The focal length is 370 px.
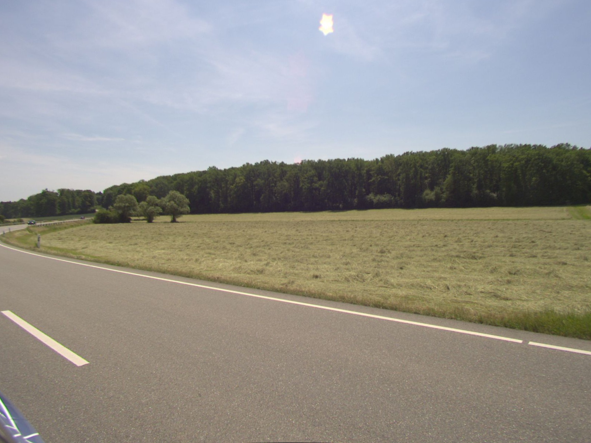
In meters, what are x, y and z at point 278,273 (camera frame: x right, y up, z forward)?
(-0.78, -2.32, 17.00)

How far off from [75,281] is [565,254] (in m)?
23.5

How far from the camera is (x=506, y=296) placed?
10.8 metres

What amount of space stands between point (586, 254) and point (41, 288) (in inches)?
964

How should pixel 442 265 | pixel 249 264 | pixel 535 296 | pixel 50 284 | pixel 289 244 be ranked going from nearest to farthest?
1. pixel 50 284
2. pixel 535 296
3. pixel 442 265
4. pixel 249 264
5. pixel 289 244

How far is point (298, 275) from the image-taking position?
54.0 feet

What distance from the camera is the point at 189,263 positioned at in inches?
907

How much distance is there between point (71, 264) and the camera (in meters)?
15.8

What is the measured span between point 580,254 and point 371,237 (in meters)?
22.0

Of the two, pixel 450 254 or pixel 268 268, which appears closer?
pixel 268 268

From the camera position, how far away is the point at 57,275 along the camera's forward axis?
12.0 metres

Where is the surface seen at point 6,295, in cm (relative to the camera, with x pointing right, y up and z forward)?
(-650, -162, 826)

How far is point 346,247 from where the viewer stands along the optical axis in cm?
3089

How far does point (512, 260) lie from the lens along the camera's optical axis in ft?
63.8

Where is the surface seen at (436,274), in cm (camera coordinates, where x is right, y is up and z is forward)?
(607, -220, 1590)

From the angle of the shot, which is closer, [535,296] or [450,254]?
[535,296]

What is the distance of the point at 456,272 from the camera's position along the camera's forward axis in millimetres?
15851

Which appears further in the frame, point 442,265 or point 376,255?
point 376,255

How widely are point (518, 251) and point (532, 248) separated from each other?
10.0 ft

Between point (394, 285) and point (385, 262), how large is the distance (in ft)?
21.5

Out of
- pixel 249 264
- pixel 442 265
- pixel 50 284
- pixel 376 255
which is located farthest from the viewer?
pixel 376 255

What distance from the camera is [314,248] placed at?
30.7 m

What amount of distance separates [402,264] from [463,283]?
16.4 feet
